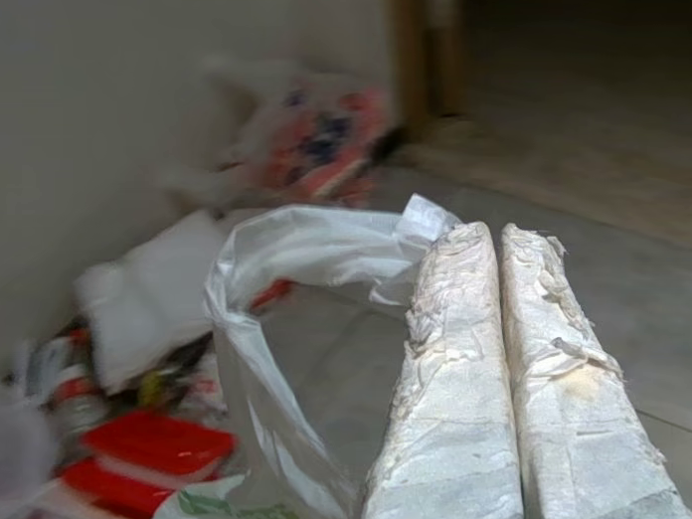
<question>Could you figure out which of pixel x=650, y=156 and pixel x=626, y=38 is farther away? Use a full sentence.</question>
<answer>When pixel x=650, y=156 and pixel x=626, y=38 are compared by camera distance, the farther is pixel x=626, y=38.</answer>
<question>Estimate the camera's range to pixel x=151, y=147. [centimetres] Use a full sentence.</question>
<answer>From the lens, pixel x=151, y=147 is about 108.8 cm away.</answer>
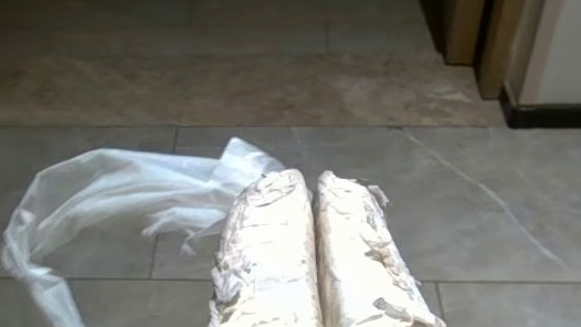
<question>Estimate the camera's range to pixel x=559, y=140. [centimetres] Use a full sentence.</question>
<answer>From the lens, pixel x=559, y=140 is about 126.4 cm away.</answer>
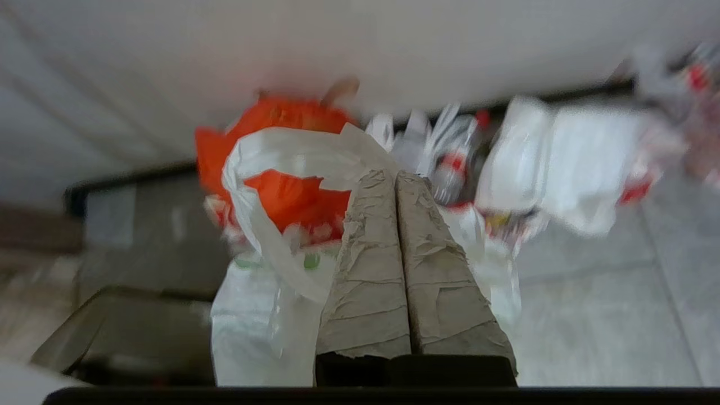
<question>Estimate the camera's range to pixel x=676, y=46. [centimetres] Use a full sentence.</question>
<answer>From the lens, pixel x=676, y=46 is about 66.4 cm away.</answer>
